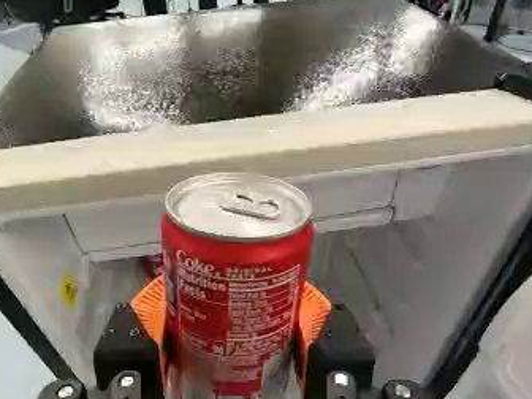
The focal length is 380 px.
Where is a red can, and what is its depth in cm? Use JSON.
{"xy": [236, 228], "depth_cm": 13.1}
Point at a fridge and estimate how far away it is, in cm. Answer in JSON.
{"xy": [521, 250], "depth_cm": 32.0}
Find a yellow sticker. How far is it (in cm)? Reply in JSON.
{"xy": [67, 287], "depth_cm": 36.7}
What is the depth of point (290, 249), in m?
0.13
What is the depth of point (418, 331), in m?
0.50
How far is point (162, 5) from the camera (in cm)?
306.0
